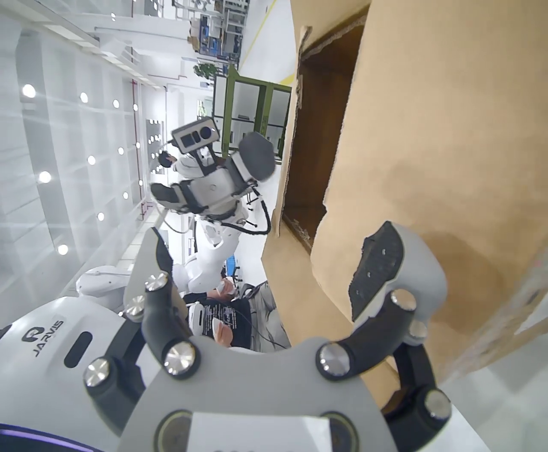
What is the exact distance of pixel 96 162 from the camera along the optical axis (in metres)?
6.234

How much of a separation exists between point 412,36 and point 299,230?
222mm

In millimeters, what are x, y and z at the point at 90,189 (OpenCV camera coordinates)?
(-5366, -849, 6022)

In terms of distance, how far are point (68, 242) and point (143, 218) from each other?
8.432ft

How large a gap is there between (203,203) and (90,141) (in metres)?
8.164

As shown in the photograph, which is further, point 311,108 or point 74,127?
point 74,127

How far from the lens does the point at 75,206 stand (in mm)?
5497

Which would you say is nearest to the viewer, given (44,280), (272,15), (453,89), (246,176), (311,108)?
(453,89)

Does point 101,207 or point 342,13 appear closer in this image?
point 342,13

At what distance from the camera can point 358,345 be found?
5.8 centimetres

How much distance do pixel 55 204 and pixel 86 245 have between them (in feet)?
4.664

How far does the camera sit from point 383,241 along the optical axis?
82mm

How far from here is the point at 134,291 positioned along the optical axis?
0.266ft

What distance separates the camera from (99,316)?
397 mm

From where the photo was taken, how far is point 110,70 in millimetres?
6611

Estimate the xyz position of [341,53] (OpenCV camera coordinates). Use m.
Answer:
(0.088, -0.191, 0.226)

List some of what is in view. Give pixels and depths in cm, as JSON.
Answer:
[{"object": "cardboard", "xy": [432, 141], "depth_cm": 10.5}]

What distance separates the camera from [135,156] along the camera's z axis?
767.4 cm
